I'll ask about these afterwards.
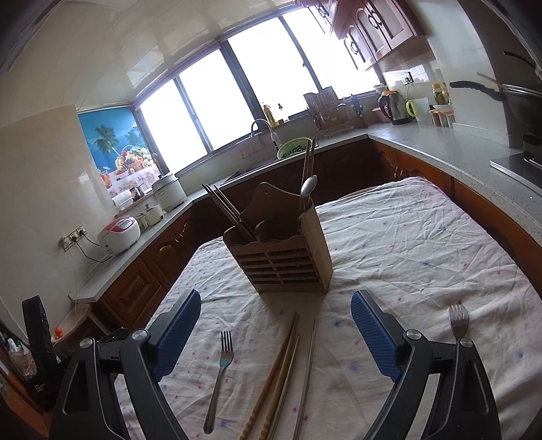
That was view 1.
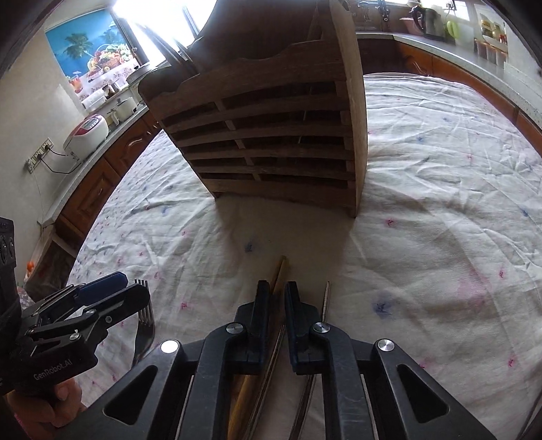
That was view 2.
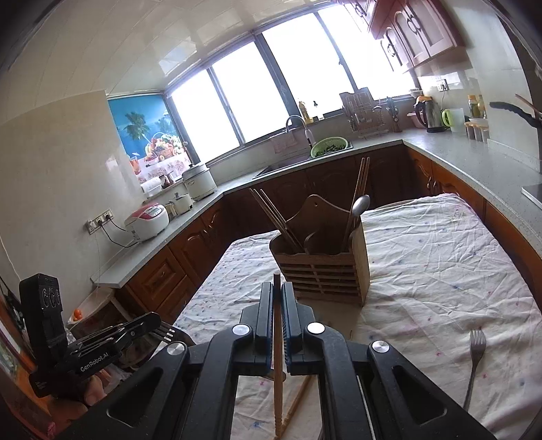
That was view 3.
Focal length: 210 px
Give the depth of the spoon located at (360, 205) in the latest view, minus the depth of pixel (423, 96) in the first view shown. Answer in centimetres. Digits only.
-73.3
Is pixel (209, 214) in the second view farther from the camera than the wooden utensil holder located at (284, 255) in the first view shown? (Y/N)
N
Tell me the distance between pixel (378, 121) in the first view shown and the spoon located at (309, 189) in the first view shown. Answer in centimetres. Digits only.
167.8
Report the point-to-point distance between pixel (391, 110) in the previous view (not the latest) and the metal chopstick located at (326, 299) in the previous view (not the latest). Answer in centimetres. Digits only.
25.2
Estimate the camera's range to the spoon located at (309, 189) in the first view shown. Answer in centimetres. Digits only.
29.3
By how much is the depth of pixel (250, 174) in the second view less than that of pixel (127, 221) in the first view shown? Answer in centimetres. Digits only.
104.5
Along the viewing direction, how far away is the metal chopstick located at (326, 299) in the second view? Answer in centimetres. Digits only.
11.4
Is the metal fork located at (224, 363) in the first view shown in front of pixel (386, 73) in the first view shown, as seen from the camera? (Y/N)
Y
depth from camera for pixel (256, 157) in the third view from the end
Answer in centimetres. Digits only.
196.9
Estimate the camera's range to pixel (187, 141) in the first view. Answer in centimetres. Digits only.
223.2
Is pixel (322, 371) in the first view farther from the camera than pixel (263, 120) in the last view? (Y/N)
N
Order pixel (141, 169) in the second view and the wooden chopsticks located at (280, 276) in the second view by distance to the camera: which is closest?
wooden chopsticks located at (280, 276) in the second view
